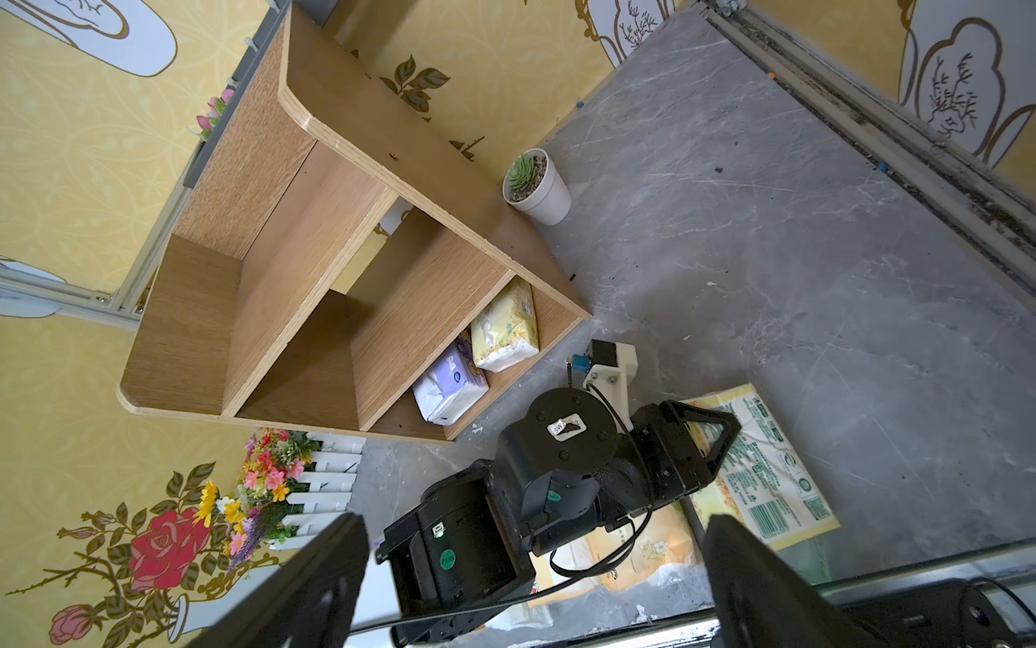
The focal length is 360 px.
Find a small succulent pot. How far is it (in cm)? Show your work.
Position in the image: (537, 194)
Edge pixels: (514, 164), (565, 215)
Apparent span = √((565 − 514)² + (215 − 164)²) = 72 px
Physical span ≈ 11.1 cm
Distance from the camera = focal length × physical span / apparent span = 360 × 11.1 / 72 = 55.5 cm
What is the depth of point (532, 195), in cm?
55.3
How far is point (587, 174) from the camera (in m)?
0.608
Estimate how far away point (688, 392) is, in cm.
41.8
